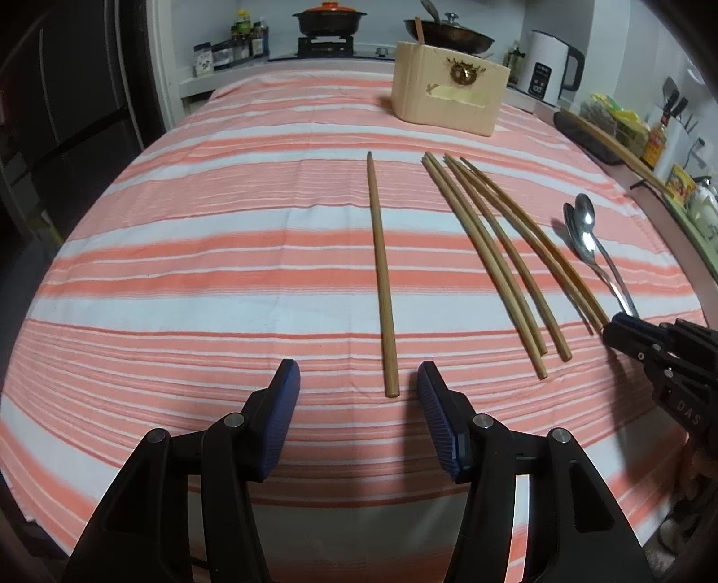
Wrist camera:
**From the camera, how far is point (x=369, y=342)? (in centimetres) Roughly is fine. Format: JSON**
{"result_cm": 13}

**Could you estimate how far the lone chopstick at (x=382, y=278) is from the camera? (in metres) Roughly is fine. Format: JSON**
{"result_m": 0.16}

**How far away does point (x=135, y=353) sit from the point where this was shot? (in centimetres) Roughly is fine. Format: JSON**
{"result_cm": 12}

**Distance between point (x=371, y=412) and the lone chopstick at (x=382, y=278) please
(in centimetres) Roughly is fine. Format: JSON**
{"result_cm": 8}

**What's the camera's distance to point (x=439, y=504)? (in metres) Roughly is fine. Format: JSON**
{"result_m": 0.09}

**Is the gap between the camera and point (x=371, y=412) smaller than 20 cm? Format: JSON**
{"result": true}

